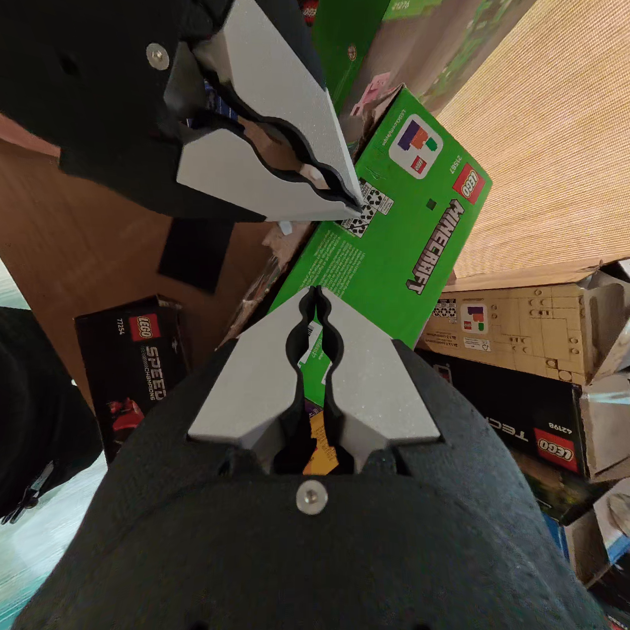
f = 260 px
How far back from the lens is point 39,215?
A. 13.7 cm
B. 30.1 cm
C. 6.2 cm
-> B
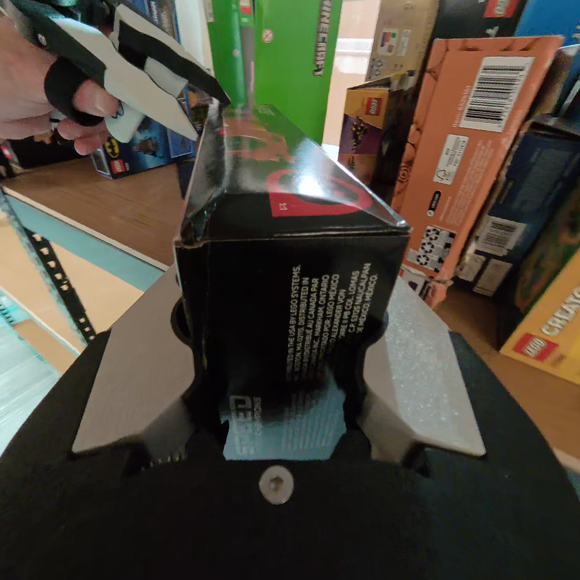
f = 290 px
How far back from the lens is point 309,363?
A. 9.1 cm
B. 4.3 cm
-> A
